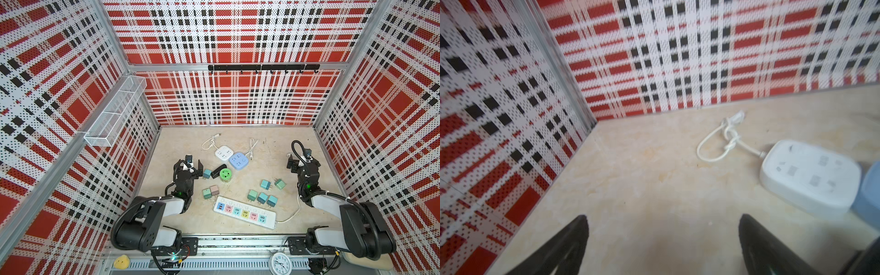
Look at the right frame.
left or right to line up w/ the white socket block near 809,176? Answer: right
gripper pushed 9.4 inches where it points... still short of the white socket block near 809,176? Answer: no
